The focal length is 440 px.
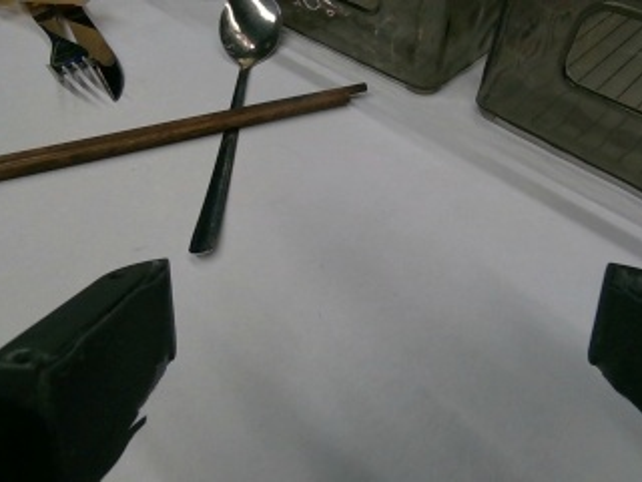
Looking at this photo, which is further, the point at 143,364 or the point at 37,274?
the point at 37,274

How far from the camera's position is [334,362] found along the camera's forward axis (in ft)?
0.457

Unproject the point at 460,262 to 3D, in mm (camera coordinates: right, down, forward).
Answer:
(51, 8, 159)

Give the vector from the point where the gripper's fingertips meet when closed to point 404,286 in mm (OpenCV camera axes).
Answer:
(17, 10, 42)

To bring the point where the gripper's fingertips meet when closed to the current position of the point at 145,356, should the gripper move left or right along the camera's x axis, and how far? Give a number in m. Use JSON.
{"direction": "left", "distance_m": 0.042}

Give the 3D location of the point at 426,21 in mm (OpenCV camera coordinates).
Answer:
(49, -102, 199)

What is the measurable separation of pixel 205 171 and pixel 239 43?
97mm

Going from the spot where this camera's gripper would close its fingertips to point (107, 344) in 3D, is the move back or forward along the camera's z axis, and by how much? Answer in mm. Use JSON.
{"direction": "back", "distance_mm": 49}

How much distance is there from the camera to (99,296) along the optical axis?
0.069 m

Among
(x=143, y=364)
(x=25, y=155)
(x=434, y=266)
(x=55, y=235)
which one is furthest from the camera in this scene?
(x=25, y=155)

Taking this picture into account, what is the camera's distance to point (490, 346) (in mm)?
138

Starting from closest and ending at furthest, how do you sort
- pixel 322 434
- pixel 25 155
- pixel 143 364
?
pixel 143 364, pixel 322 434, pixel 25 155

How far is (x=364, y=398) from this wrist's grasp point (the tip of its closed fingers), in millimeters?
46

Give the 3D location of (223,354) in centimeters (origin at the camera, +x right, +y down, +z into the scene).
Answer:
(-3.2, 3.7, 14.4)

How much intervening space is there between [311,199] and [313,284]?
0.041 metres

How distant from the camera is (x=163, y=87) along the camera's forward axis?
0.241 meters

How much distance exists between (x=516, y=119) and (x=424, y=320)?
4.39 inches

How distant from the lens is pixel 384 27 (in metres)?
0.214

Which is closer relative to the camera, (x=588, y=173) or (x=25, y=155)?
(x=588, y=173)

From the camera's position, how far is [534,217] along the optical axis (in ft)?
0.554

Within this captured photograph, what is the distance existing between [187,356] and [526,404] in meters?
0.107

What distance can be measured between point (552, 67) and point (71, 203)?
0.688 feet

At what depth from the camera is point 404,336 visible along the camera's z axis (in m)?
0.143

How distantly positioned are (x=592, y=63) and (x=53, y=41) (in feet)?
1.034

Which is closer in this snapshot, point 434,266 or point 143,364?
point 143,364

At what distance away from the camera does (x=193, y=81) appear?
24.2 centimetres

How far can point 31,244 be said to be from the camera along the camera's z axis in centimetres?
17.9
